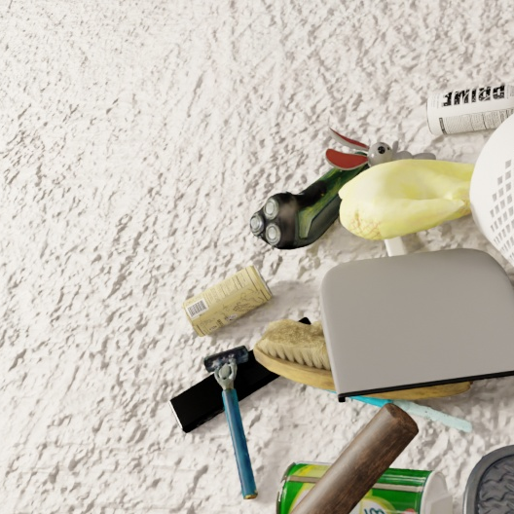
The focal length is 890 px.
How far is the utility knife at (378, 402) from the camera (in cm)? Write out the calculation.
Opposite edges: (282, 374), (469, 386)
True span across the view ≈ 15.9 cm
Span in pixels = √((469 − 282)² + (386 − 374)²) = 187 px
Depth = focal length × true span ÷ span in pixels = 890 × 15.9 ÷ 187 = 75.7 cm
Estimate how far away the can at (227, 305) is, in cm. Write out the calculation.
Opposite edges: (190, 322), (264, 280)
True span across the view ≈ 8.2 cm
Span in pixels = √((264 − 190)² + (322 − 280)²) = 85 px
Depth = focal length × true span ÷ span in pixels = 890 × 8.2 ÷ 85 = 85.9 cm
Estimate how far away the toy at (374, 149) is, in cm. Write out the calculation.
Opposite edges: (332, 137), (435, 157)
True span across the view ≈ 10.4 cm
Span in pixels = √((435 − 332)² + (157 − 137)²) = 105 px
Depth = focal length × true span ÷ span in pixels = 890 × 10.4 ÷ 105 = 88.2 cm
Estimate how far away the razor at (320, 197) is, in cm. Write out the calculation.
Opposite edges: (264, 241), (367, 156)
True span across the view ≈ 13.1 cm
Span in pixels = √((367 − 264)² + (241 − 156)²) = 134 px
Depth = focal length × true span ÷ span in pixels = 890 × 13.1 ÷ 134 = 87.0 cm
